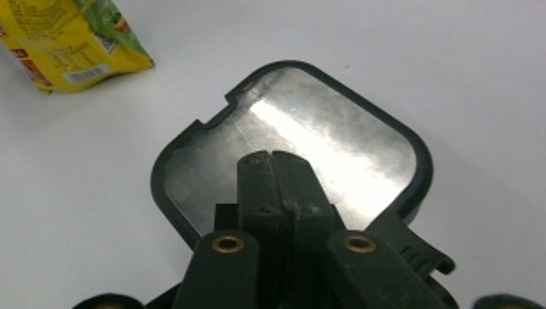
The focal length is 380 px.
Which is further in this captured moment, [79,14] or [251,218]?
[79,14]

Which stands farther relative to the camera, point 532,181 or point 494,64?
point 494,64

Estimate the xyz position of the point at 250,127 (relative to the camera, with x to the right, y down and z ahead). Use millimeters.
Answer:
(-7, -8, 119)

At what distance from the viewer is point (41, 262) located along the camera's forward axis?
22.2cm

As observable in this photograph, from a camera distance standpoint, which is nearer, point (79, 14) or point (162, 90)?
point (79, 14)

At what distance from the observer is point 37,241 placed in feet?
0.76

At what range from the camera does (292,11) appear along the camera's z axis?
286mm

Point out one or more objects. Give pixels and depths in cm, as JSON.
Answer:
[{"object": "shiny lid", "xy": [343, 130], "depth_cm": 10.5}]

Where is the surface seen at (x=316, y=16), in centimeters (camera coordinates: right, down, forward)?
(3.0, -9.8, 27.8)

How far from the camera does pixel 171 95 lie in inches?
10.57

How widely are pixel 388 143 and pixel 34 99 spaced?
302 mm

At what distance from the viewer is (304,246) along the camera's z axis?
0.08m

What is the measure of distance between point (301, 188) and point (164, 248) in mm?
150

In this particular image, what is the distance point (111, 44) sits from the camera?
256 mm

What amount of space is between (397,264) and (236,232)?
0.096ft

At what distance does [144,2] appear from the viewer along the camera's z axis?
32.8 cm

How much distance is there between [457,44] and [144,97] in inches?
8.21

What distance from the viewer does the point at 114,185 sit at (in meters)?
0.24
